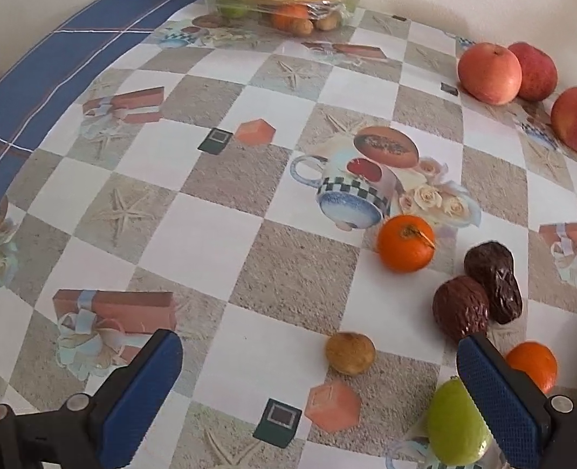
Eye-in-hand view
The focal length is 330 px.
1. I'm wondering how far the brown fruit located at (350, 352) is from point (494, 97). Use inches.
about 12 inches
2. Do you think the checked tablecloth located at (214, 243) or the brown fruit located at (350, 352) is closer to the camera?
the brown fruit
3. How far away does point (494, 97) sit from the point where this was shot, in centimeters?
about 27 centimeters
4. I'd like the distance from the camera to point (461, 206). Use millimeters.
about 227 millimeters
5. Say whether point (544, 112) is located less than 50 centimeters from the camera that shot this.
yes
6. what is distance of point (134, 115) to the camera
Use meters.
about 0.27 meters
